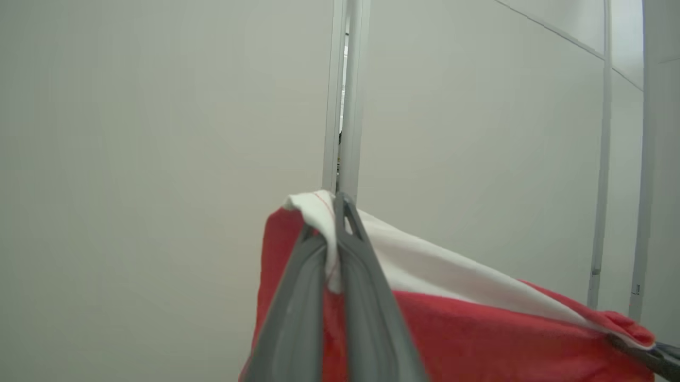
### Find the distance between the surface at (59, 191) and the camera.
32.8 cm.

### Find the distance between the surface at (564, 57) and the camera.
71.9 cm.

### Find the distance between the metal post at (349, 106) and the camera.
48.9 cm.

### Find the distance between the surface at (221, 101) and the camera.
40.3 cm.

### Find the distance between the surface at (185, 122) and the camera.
38.5 cm.

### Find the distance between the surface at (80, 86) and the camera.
33.0 cm.

